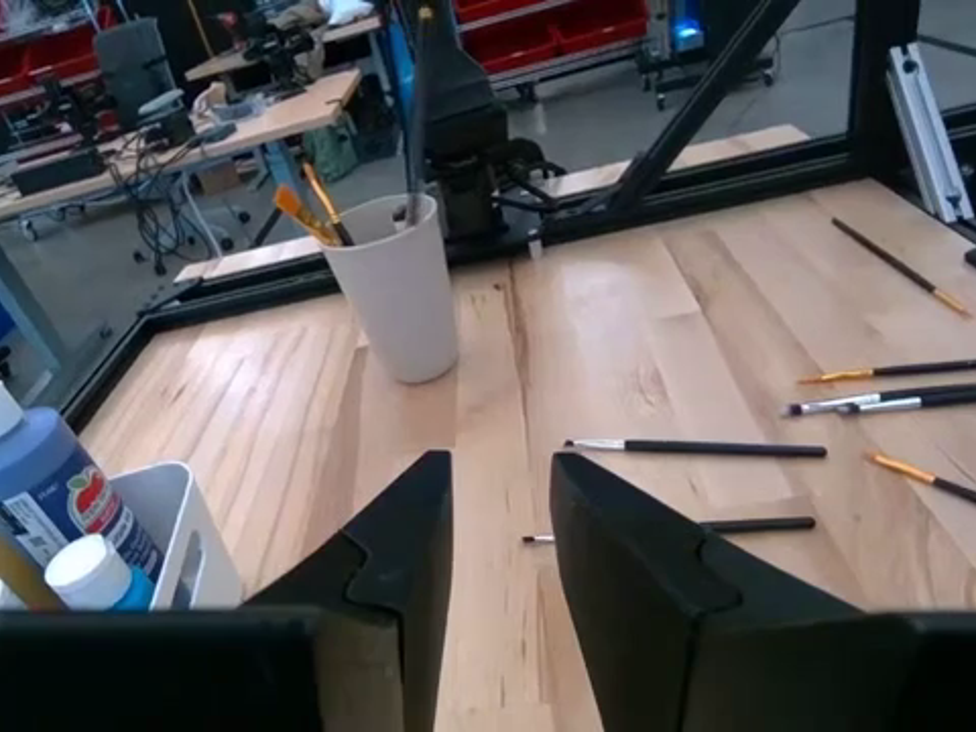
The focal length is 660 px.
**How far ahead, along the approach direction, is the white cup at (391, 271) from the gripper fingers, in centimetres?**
Around 33.2 cm

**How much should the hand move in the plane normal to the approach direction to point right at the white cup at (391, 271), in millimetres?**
Left: 46 mm, down: 30 mm

